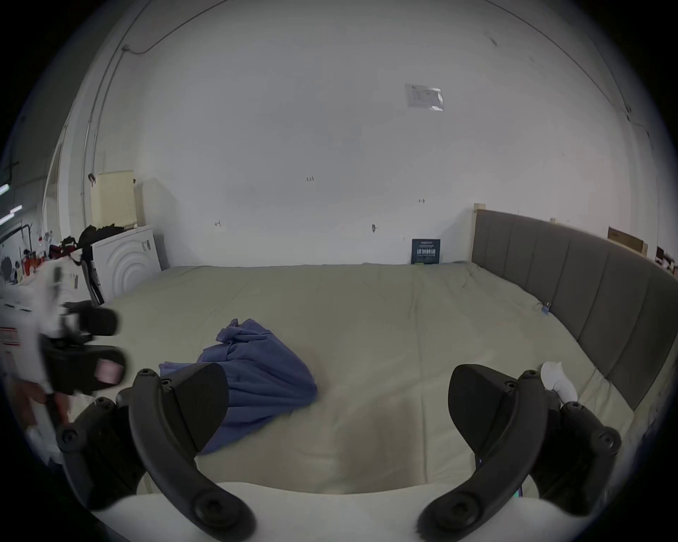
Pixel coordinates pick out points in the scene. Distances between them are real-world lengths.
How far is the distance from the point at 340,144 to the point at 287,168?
0.32 meters

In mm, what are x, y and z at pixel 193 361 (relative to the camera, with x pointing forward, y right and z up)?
(373, -356, -221)

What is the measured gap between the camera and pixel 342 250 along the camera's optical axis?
1.13 meters

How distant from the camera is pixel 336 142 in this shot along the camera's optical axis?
0.93 meters

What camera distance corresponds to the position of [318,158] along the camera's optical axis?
970 millimetres

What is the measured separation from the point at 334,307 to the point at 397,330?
8.54 inches

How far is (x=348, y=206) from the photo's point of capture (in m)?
1.05

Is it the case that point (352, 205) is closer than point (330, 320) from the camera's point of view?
No

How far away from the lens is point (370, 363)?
0.40 m

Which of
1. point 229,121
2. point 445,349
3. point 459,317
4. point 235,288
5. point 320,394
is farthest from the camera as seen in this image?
point 229,121

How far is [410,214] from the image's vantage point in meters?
1.04

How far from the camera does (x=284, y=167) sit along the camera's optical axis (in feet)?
3.27

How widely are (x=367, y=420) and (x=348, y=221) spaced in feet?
3.14

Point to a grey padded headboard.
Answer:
[572,278]

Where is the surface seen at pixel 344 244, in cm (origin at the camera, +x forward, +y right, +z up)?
(111.6, 2.8, 15.3)

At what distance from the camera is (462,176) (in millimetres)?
927

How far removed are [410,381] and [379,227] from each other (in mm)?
872

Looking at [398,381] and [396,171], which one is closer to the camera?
[398,381]
